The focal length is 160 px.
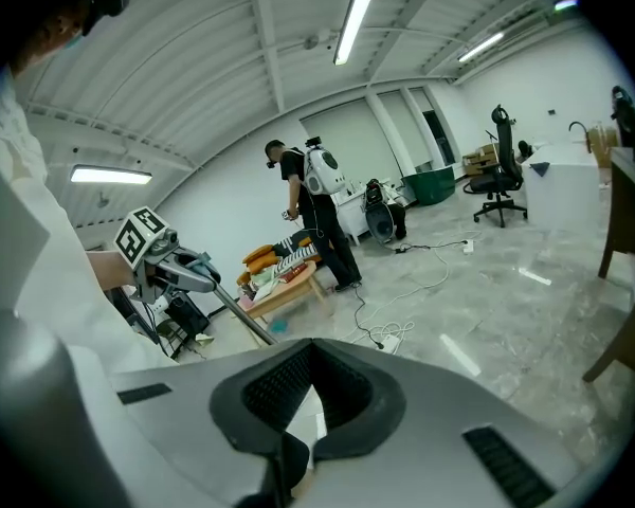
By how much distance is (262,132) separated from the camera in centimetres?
240.1

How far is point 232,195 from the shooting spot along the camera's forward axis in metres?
2.58

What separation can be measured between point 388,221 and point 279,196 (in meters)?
1.85

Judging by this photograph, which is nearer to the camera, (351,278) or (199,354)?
(351,278)

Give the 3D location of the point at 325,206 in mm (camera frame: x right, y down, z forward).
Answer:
(73, -429, 1427)

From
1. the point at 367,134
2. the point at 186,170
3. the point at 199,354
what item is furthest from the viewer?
the point at 367,134

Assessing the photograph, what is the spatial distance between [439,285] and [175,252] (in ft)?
4.82

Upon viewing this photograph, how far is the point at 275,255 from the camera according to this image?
280.3 cm

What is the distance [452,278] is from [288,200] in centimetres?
258.1

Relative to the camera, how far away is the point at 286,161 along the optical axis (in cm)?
124.9

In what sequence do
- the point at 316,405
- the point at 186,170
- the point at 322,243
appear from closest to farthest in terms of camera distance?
the point at 316,405 < the point at 322,243 < the point at 186,170

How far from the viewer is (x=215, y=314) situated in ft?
9.91

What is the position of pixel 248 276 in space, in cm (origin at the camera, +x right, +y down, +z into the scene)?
(-119.8, 39.1, 261.4)

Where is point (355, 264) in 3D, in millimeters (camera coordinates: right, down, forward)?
(393, 105, 1645)

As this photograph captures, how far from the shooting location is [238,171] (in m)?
2.51

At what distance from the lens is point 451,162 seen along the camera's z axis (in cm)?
303.5

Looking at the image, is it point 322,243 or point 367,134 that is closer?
point 322,243

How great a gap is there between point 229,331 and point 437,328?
2.57m

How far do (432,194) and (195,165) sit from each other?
169.05 inches

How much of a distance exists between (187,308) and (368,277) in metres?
3.35

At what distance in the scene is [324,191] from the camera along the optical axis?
1270 millimetres

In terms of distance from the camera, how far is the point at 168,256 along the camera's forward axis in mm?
214

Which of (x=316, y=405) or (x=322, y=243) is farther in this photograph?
(x=322, y=243)
